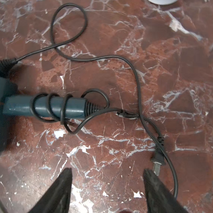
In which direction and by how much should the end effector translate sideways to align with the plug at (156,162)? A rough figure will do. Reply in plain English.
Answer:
The lateral move that lines the hand up with the plug at (156,162) is 8cm to the right.
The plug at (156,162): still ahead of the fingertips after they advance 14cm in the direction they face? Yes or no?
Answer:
no
